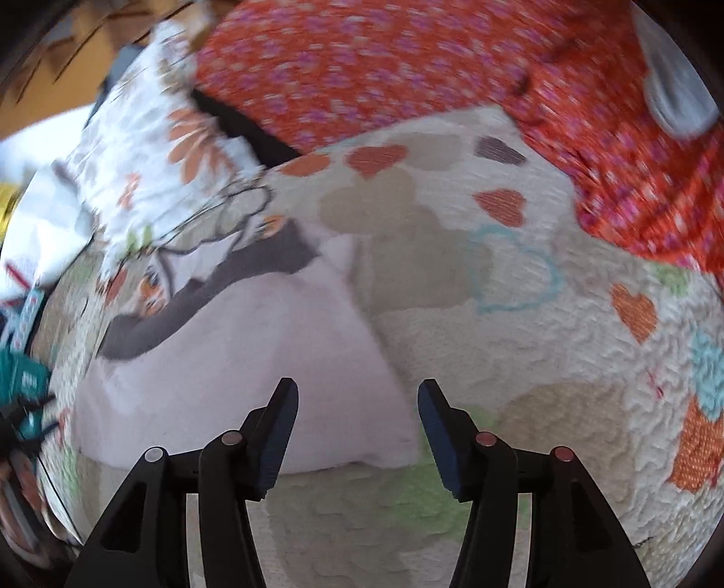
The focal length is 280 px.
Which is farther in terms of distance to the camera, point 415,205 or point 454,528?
point 415,205

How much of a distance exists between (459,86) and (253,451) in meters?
0.562

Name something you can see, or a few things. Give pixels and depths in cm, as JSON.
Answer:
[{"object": "quilt", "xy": [543, 362], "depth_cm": 16.8}]

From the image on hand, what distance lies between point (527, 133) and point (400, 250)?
29.6cm

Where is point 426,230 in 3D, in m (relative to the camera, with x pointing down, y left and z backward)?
(-0.078, -0.067, -0.258)

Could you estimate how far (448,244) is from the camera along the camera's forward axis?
0.801ft

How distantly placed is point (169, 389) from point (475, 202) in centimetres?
34.0

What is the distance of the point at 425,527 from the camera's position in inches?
5.10

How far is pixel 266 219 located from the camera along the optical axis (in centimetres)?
31.6

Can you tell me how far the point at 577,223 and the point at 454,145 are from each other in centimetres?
19.7

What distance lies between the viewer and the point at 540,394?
0.516ft

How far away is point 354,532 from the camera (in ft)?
0.450

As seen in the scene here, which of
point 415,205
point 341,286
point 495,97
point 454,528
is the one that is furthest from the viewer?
point 495,97

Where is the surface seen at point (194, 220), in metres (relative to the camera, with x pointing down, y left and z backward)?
(-0.157, 0.283, -0.406)

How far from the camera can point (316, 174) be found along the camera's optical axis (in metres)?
0.359

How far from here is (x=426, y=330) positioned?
20.9 cm

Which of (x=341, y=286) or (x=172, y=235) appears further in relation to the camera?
(x=172, y=235)

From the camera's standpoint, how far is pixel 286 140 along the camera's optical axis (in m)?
0.438
